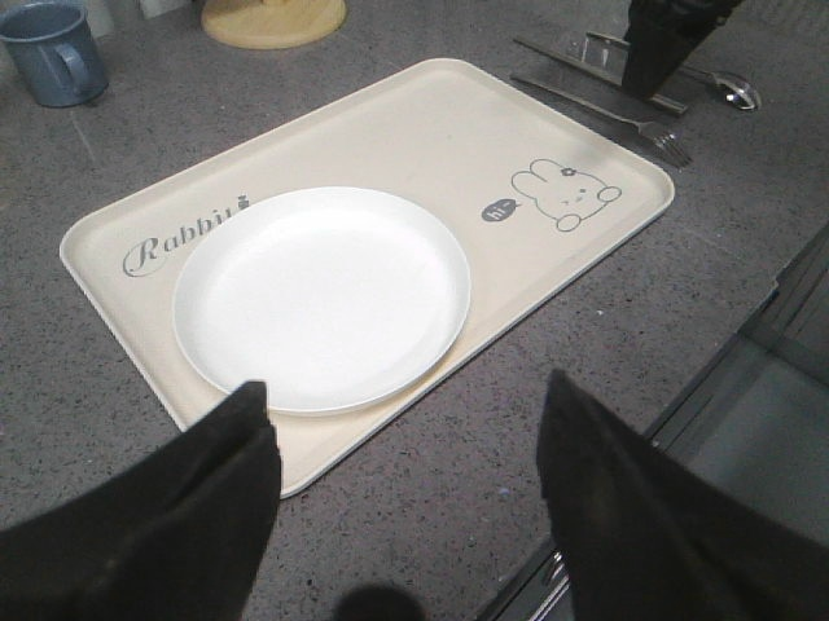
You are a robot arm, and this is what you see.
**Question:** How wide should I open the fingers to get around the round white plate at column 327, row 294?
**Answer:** The round white plate at column 327, row 294: about 18.1 centimetres.

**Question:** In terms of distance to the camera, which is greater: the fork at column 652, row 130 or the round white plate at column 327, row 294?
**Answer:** It's the fork.

